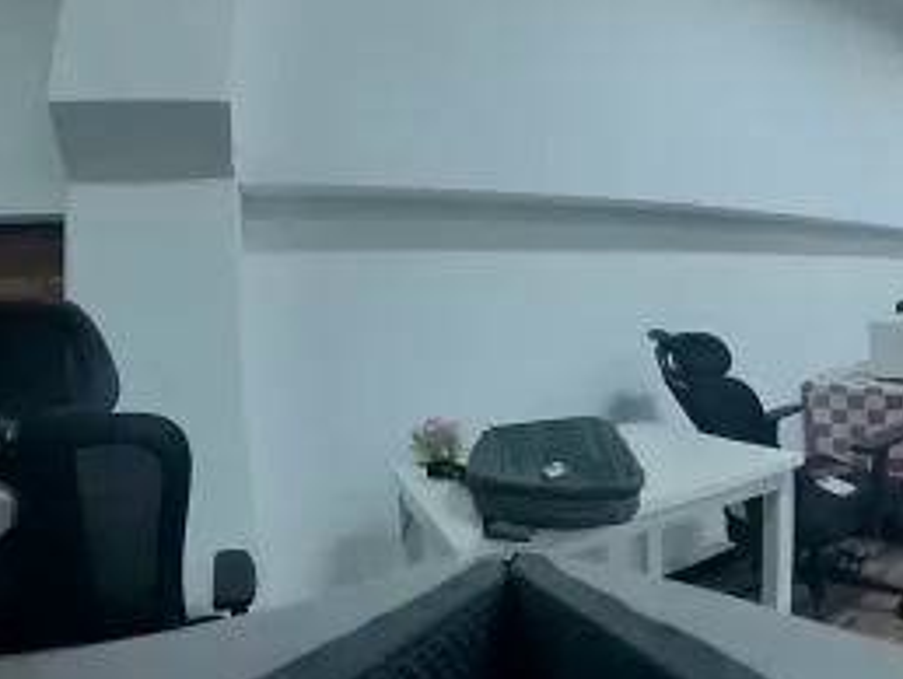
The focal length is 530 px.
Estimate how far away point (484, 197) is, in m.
1.579
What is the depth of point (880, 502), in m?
1.367
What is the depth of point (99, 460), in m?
0.533
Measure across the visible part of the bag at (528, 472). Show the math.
Physical span: about 31.6 cm
Edges: (467, 472), (642, 472)
Span in pixels = 642 - 467 = 175 px
